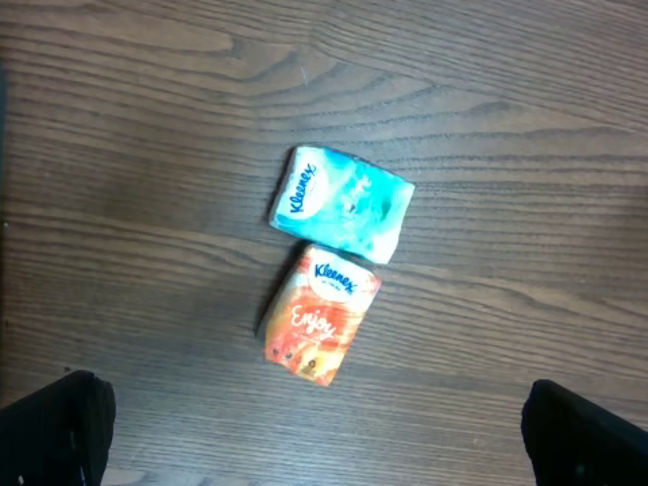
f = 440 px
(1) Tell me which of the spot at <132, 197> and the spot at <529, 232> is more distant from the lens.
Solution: the spot at <529, 232>
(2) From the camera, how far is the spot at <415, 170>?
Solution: 291 millimeters
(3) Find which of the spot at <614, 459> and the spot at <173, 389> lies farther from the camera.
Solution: the spot at <173, 389>
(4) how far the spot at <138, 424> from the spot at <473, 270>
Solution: 246 millimeters
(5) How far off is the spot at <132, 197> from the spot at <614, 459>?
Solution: 262 millimeters
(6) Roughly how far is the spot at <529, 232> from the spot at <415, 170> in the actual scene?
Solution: 95 millimeters
